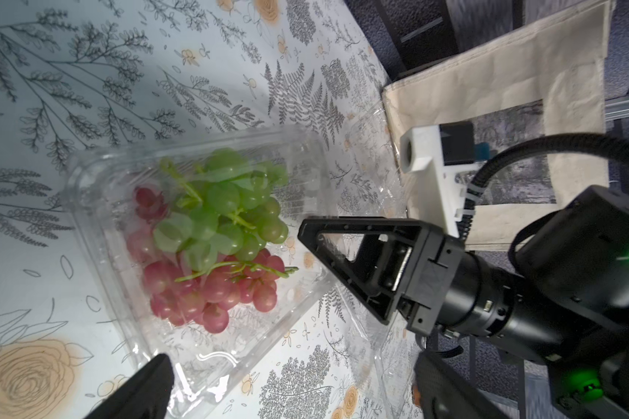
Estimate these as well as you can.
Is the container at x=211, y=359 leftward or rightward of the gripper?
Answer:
left
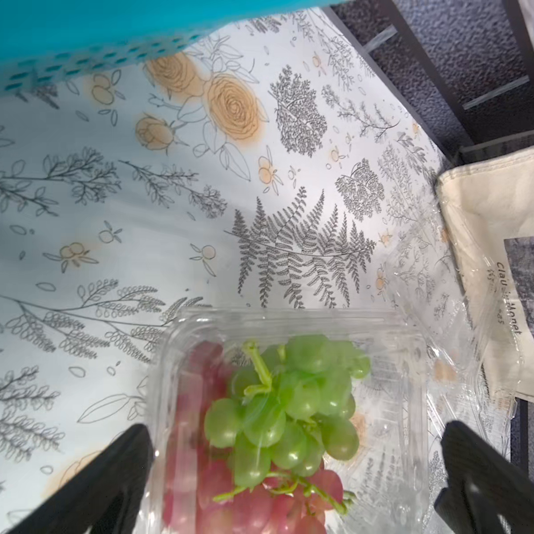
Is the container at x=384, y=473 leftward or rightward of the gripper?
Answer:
right
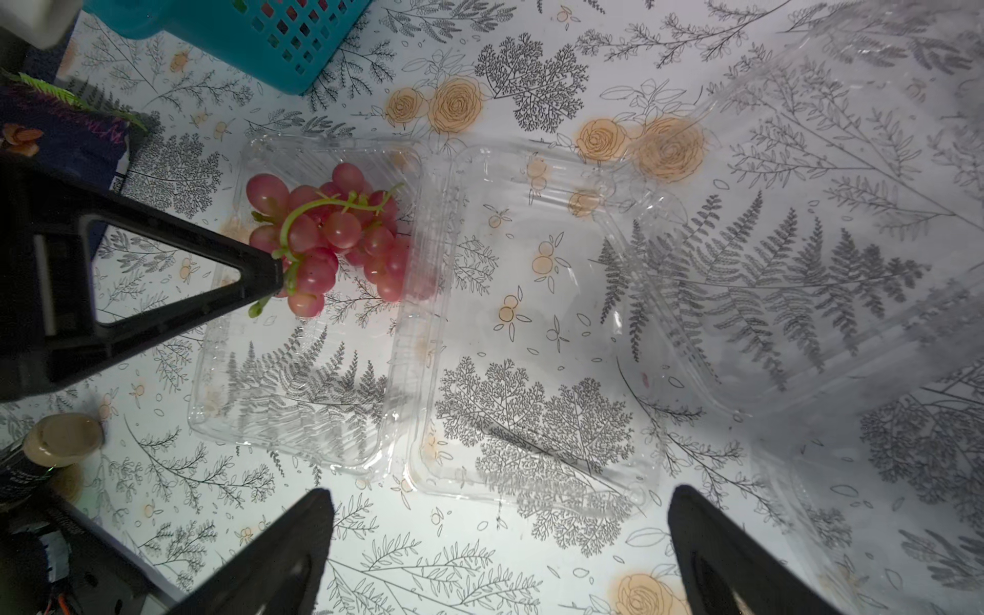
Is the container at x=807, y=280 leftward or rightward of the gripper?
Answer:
right
